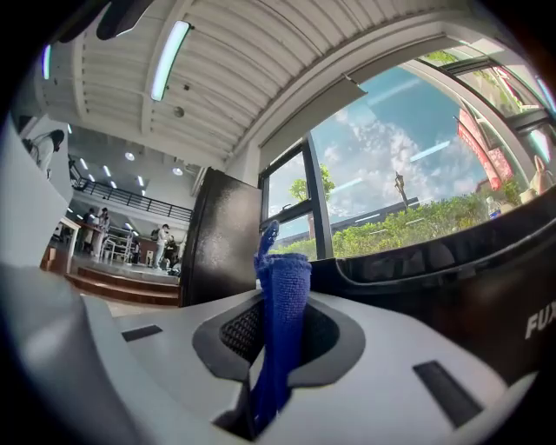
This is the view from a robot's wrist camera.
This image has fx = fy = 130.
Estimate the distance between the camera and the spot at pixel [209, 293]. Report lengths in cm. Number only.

55.7

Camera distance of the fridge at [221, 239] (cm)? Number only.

67.1

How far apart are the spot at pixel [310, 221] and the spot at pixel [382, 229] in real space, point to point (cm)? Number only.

60.3

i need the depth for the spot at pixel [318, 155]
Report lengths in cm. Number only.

128.8

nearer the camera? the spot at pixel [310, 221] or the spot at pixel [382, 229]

spot at pixel [382, 229]

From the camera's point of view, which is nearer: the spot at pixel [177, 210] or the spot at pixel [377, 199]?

spot at pixel [377, 199]

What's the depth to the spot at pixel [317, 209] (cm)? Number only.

105.3

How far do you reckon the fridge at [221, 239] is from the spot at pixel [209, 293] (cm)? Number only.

28.5

